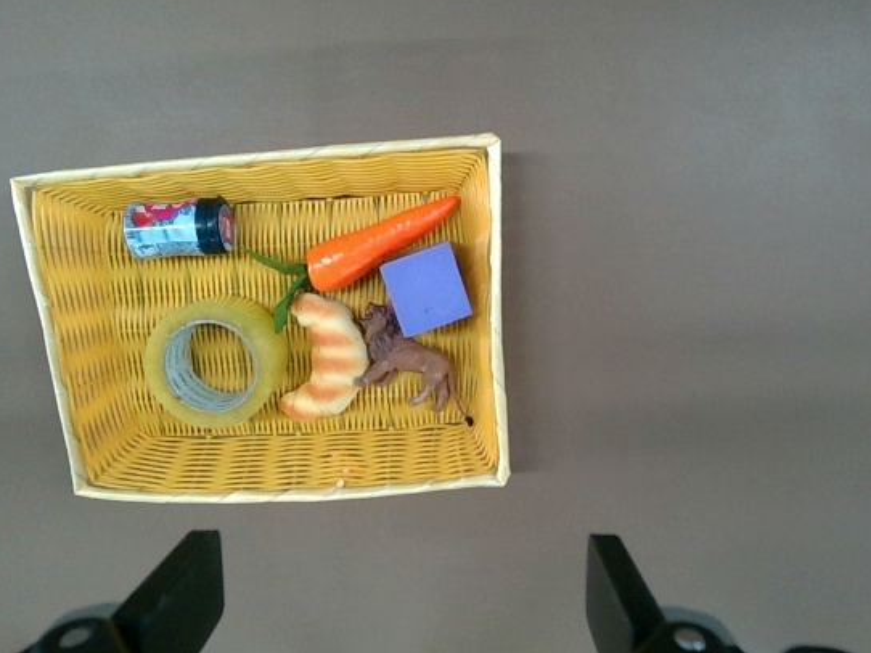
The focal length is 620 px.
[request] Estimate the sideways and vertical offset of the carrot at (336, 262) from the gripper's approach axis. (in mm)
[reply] Left: 83 mm, up: 67 mm
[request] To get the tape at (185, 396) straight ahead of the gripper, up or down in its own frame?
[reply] Down
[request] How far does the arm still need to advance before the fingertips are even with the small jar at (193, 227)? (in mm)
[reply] 358 mm
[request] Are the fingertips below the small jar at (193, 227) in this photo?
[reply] Yes
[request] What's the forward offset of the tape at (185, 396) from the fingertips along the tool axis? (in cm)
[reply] 37.8 cm
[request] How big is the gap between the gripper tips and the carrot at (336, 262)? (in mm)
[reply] 388 mm
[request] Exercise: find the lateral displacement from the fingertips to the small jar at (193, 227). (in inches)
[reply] Left: 7.8 in
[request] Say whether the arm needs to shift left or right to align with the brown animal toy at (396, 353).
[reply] Left
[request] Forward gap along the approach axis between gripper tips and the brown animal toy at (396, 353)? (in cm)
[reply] 38.0 cm
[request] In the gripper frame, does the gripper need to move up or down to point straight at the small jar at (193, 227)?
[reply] Up
